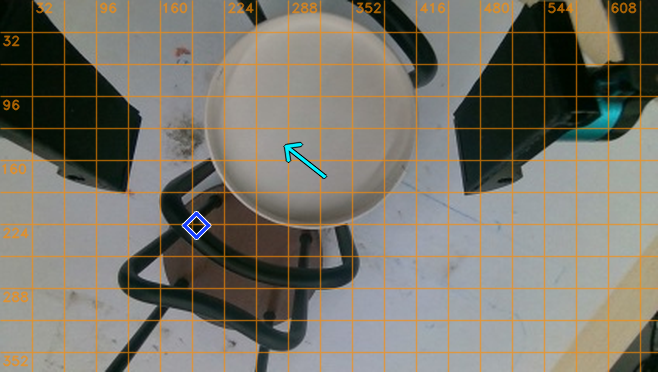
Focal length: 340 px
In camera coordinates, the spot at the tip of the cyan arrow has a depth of 90 mm.
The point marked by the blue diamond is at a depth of 102 mm.
